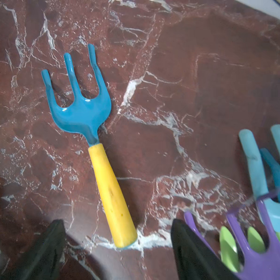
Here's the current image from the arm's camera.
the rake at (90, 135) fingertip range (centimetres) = 10.8
